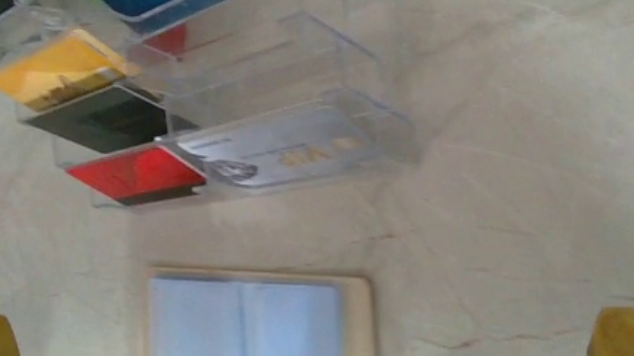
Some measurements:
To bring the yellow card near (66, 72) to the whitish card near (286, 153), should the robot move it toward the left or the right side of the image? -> Right.
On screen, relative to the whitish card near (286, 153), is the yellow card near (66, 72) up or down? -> Up.
